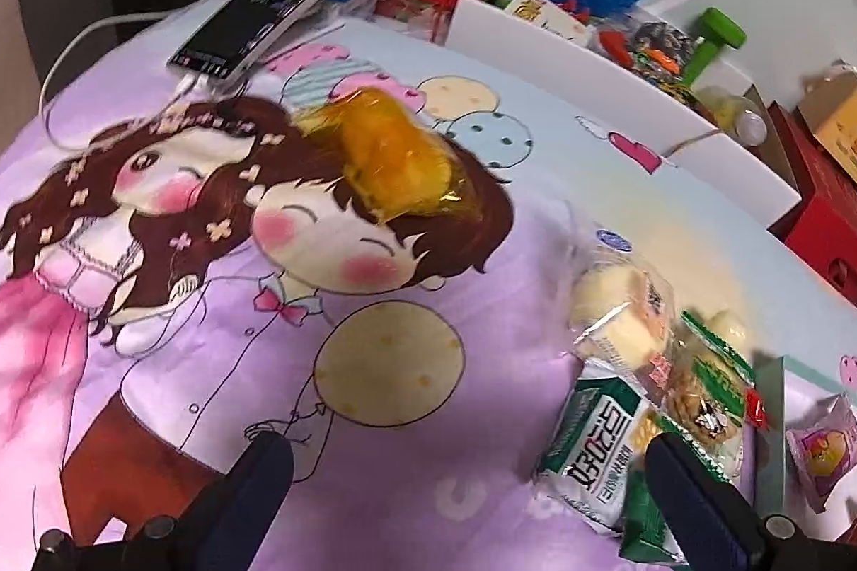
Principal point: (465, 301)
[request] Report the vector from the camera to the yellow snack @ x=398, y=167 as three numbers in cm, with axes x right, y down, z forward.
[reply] (-3.3, -7.3, 20.7)
